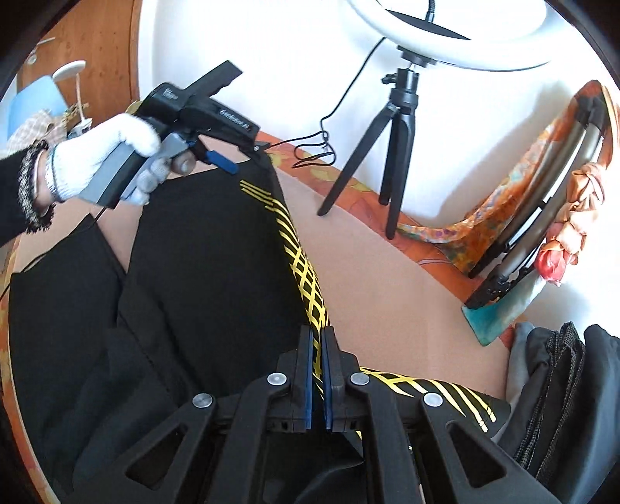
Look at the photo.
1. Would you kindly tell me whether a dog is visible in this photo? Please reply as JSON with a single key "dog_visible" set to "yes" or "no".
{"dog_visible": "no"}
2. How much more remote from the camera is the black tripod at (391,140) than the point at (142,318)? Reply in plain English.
It's 7.3 centimeters farther away.
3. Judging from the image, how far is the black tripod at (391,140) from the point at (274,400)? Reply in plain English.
Around 26.6 centimeters, point to point.
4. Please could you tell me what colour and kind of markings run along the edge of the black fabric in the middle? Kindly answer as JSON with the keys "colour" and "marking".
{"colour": "yellow", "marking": "stripes, crisscrossing in places"}
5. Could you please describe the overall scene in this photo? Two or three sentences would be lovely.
Dark fabric or clothing is spread over a peach-pink surface with a patterned orange border, and a white-gloved hand holds a black gripper-like device over it at the left. A black tripod with a white ring-shaped light stands against a pale wall, with colourful cloth hanging at the right. Dark jaws reach in from the bottom of the view.
